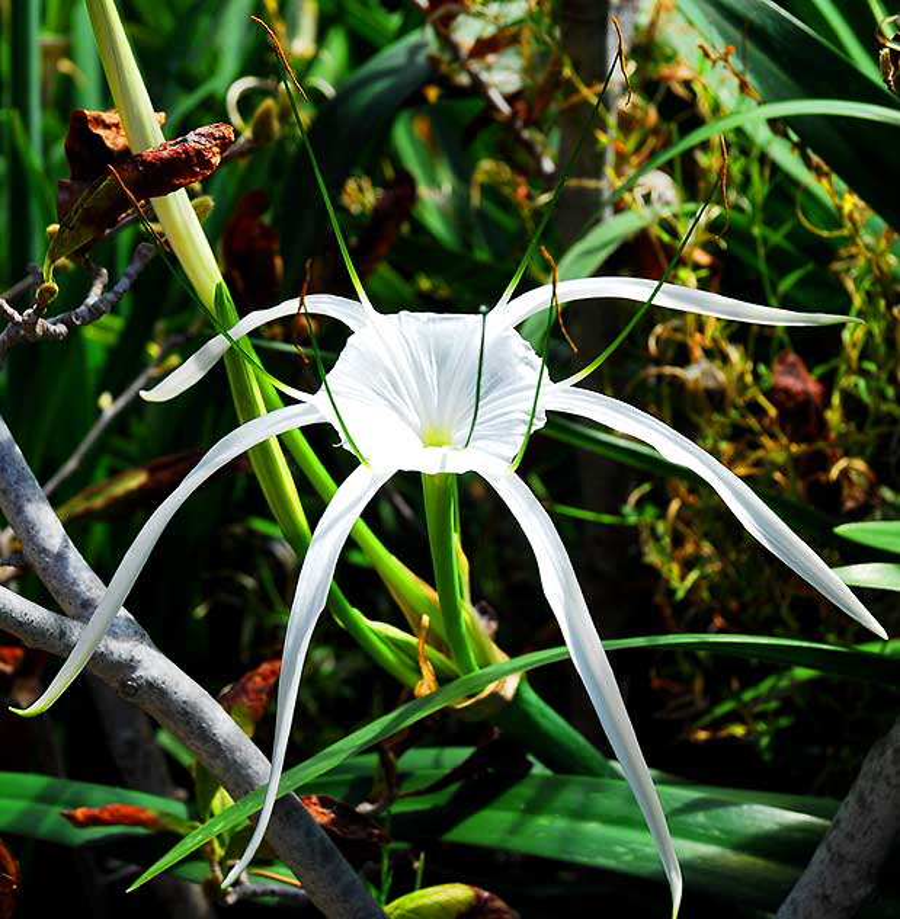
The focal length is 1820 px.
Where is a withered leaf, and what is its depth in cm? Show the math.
Pixel: (138, 185)
Endpoints: (50, 245), (230, 127)
Span in pixels = √((230 - 50)² + (245 - 127)²) = 215 px
True span ≈ 4.7 cm
Distance = focal length × true span / span in pixels = 1820 × 4.7 / 215 = 39.8 cm
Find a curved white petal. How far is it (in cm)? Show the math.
Pixel: (591, 659)
Endpoints: (512, 476), (678, 903)
Span in pixels = √((678 - 512)² + (903 - 476)²) = 458 px
True span ≈ 8.8 cm
Distance = focal length × true span / span in pixels = 1820 × 8.8 / 458 = 35.0 cm
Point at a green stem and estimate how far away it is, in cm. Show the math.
Pixel: (447, 564)
Endpoints: (435, 476), (463, 672)
Span in pixels = √((463 - 435)² + (672 - 476)²) = 198 px
True span ≈ 4.5 cm
Distance = focal length × true span / span in pixels = 1820 × 4.5 / 198 = 41.4 cm
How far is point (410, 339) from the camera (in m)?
0.41
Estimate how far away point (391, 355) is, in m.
0.41
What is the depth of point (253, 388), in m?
0.42
